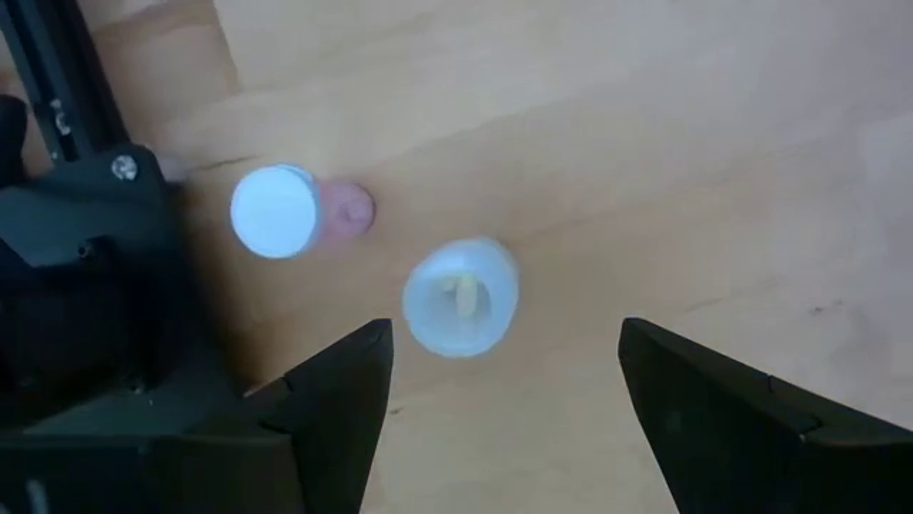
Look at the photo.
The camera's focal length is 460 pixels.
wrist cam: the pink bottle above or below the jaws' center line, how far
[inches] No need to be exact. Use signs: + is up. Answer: 1
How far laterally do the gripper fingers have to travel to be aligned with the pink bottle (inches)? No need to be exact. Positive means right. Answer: -2
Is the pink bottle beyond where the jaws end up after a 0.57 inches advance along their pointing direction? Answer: Yes.
